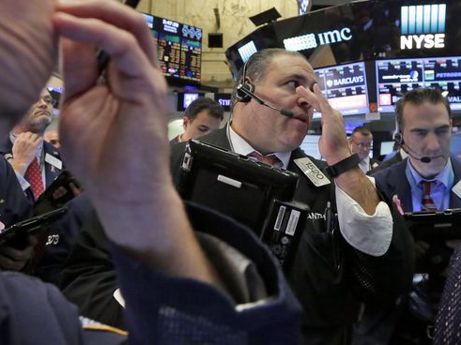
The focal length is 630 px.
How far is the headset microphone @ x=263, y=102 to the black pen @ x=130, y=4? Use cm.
75.0 centimetres

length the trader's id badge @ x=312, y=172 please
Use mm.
81 millimetres

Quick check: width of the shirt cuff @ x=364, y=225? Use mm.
103 millimetres

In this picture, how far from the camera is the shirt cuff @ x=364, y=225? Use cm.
117.8 centimetres

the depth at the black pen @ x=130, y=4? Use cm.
66.5 centimetres

